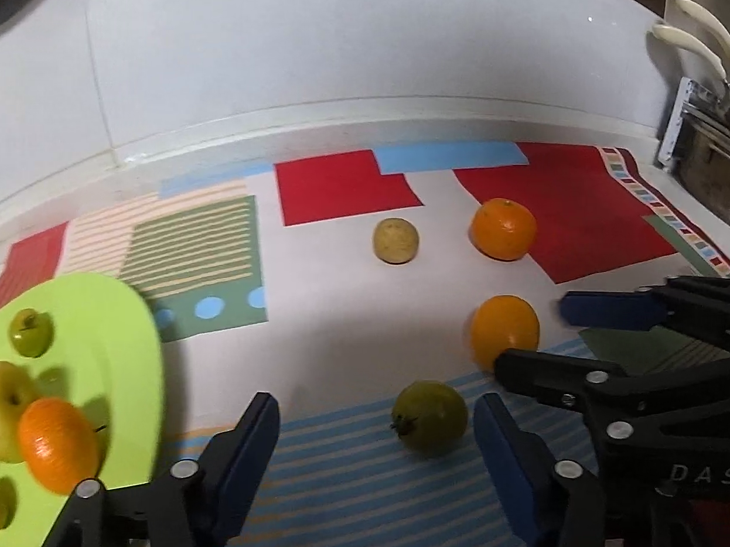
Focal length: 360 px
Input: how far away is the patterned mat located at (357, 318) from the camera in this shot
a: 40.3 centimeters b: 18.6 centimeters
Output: b
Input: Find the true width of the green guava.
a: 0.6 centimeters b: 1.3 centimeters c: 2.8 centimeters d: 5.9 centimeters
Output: c
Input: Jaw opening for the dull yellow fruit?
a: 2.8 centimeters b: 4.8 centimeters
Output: a
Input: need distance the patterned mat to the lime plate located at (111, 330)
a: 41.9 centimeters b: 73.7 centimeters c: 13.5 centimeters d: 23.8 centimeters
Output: c
